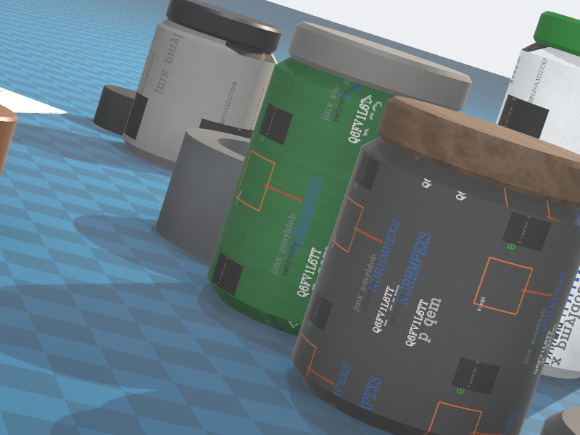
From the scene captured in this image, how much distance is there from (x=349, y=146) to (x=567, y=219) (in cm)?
11.3

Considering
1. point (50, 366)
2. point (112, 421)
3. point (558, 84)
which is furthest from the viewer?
point (558, 84)

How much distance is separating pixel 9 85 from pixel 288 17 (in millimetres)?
3321

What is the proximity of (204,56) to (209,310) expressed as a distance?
0.341 metres

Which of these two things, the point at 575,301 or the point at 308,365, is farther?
the point at 575,301

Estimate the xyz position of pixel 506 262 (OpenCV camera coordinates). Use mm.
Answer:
(70, 14, 525)

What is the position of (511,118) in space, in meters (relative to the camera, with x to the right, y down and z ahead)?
(0.098, -0.044, 0.718)

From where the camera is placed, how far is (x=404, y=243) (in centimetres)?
52.9

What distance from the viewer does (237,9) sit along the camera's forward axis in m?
3.755

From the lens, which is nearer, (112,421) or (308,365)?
(112,421)

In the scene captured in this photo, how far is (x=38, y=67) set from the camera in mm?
1263

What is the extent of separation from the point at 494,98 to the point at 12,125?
9.747 ft

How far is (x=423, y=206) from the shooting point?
0.526 m

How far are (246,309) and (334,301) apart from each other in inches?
3.85

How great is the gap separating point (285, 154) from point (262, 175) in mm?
14

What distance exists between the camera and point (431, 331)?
1.731ft

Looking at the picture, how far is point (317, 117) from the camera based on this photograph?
0.622 m

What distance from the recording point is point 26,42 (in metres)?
1.427

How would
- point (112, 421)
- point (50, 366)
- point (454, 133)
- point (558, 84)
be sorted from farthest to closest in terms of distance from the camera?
point (558, 84) → point (454, 133) → point (50, 366) → point (112, 421)

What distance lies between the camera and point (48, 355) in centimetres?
49.9

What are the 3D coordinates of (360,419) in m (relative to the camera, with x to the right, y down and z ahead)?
(0.024, 0.067, 0.541)

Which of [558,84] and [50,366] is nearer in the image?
[50,366]

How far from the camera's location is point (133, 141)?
0.966 meters
